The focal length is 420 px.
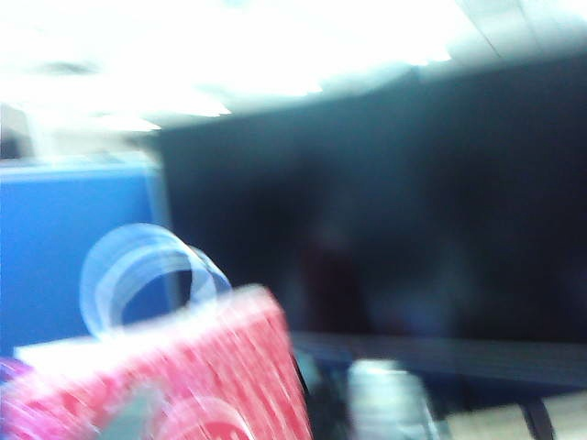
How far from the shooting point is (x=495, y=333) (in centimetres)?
50.2

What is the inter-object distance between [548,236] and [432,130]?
0.17 m

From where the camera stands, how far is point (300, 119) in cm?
55.7

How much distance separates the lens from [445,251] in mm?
510

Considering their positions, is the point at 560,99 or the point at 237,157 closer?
the point at 560,99

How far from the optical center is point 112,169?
2.883ft

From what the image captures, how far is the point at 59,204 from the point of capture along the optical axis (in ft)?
2.56

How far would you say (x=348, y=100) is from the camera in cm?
52.6

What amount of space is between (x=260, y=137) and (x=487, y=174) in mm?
298

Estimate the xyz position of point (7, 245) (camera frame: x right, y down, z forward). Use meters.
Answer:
(-0.491, 0.045, 0.706)

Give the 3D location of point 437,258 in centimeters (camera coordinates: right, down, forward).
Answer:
(17.2, 4.9, 51.5)

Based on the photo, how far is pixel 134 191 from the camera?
920mm

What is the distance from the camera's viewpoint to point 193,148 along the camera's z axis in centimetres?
63.8

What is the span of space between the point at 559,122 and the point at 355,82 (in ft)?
0.75

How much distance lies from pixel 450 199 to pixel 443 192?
0.45 inches

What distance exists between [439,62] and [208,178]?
0.36 meters

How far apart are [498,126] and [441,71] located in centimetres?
9.0

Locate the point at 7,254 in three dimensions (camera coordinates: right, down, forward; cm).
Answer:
(-49.1, 6.0, 70.6)

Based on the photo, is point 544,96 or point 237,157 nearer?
point 544,96

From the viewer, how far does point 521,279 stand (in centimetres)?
48.1
